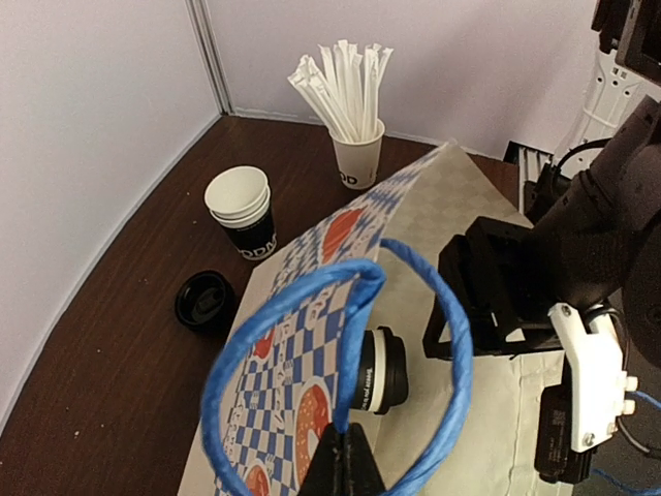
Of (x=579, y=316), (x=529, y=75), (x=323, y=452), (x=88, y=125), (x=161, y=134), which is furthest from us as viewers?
(x=161, y=134)

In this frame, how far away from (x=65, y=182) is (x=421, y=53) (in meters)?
0.699

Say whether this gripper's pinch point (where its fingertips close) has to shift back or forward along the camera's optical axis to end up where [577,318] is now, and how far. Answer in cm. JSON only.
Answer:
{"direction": "forward", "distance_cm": 4.9}

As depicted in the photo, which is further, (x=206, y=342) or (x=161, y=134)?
(x=161, y=134)

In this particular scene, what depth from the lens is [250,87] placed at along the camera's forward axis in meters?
0.772

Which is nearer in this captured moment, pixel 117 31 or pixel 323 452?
pixel 323 452

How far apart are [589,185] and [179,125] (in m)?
0.804

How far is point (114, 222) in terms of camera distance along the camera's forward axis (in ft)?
1.981

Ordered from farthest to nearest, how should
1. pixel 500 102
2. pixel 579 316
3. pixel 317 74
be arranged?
pixel 500 102 > pixel 317 74 > pixel 579 316

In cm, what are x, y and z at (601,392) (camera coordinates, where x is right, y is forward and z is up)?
(12.5, 12.5, -6.4)

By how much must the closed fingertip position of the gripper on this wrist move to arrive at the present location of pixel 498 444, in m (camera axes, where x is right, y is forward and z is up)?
(0.186, 0.246, -0.166)

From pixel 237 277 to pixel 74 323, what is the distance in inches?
12.59

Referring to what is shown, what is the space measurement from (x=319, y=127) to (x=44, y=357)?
71.7 centimetres

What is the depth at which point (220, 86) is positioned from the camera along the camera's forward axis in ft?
2.548

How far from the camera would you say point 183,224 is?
1.920 feet

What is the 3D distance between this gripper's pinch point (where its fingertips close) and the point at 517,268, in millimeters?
126

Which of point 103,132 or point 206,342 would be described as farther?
point 103,132

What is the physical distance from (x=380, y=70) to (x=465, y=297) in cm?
40.7

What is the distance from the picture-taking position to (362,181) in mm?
580

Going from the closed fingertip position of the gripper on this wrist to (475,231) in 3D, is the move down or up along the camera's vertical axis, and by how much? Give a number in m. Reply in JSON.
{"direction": "up", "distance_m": 0.067}

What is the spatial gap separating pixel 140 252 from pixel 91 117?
0.273 m

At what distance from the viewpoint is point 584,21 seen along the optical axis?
390 mm

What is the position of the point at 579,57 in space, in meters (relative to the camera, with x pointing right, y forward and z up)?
(0.428, 0.444, 0.358)

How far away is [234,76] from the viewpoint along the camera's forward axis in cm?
76.0

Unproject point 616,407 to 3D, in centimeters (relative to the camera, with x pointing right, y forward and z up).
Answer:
(13.9, 12.5, -7.5)

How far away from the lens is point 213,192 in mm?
447

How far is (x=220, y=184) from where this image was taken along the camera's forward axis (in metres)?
0.455
